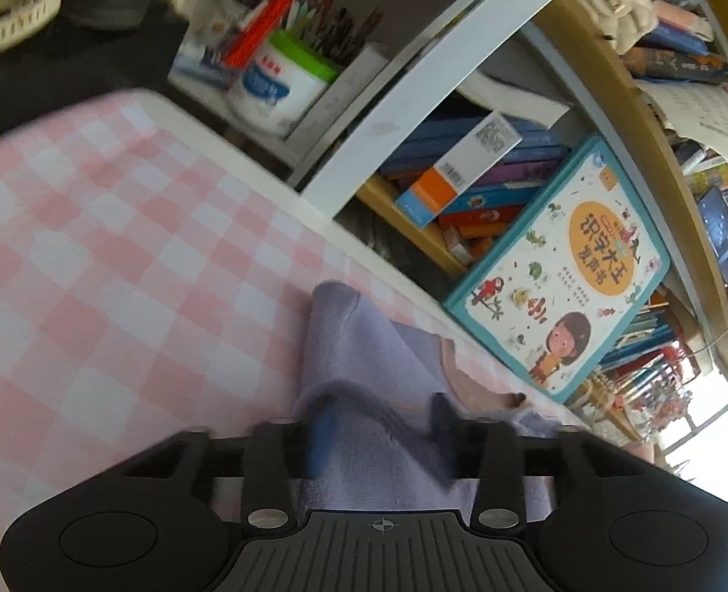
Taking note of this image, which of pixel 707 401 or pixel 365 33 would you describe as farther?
pixel 707 401

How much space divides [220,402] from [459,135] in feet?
1.215

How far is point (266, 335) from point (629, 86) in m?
0.415

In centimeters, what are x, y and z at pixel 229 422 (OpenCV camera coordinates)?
(-6.1, 5.6, 16.4)

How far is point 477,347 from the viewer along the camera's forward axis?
1.403 feet

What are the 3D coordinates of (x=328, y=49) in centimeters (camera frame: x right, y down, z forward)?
(-5.0, -32.2, 44.0)

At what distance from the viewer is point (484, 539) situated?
0.169 feet

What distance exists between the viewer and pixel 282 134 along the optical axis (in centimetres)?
40.3

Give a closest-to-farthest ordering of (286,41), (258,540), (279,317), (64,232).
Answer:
(258,540) → (64,232) → (279,317) → (286,41)

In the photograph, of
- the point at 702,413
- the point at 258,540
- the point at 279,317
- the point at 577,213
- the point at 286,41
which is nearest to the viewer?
the point at 258,540

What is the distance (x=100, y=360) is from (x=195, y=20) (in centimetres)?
42.2

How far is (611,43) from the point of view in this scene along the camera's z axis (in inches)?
10.86

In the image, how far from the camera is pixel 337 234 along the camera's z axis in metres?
0.365

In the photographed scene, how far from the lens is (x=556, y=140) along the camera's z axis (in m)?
0.414

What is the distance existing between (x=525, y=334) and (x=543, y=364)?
0.183 ft

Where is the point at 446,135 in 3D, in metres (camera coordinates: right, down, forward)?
(0.090, -0.181, 0.410)

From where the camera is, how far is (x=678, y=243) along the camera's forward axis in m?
0.489

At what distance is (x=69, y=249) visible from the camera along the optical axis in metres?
0.152

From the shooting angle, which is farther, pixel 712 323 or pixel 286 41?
pixel 712 323

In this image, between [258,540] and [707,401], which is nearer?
[258,540]

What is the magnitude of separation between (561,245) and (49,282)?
470 mm

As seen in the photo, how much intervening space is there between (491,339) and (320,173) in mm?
262

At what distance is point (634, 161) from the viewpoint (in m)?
0.442
